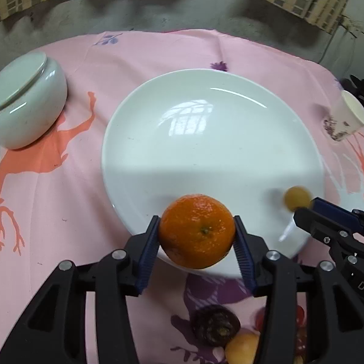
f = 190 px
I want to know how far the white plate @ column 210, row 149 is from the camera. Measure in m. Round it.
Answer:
Approx. 0.21 m
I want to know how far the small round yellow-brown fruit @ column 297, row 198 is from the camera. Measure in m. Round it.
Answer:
Approx. 0.16 m
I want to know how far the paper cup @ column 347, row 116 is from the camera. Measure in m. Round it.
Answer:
Approx. 0.19 m
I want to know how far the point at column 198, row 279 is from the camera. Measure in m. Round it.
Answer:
Approx. 0.16 m
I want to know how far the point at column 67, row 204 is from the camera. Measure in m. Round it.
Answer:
Approx. 0.16 m
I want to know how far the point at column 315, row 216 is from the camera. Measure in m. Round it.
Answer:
Approx. 0.12 m
